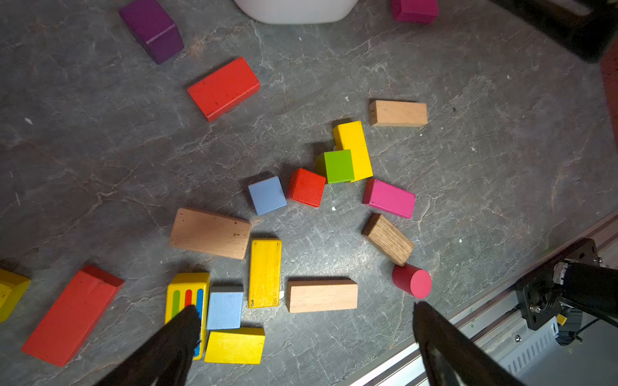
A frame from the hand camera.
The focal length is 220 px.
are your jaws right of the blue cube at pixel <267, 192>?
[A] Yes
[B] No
[A] Yes
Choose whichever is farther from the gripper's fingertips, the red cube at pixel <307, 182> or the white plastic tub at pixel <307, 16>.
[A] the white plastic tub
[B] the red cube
[A] the white plastic tub
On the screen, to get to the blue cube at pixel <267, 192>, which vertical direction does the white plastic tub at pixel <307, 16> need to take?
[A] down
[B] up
[A] down
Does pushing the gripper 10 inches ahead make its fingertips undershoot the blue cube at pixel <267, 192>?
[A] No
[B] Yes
[A] No
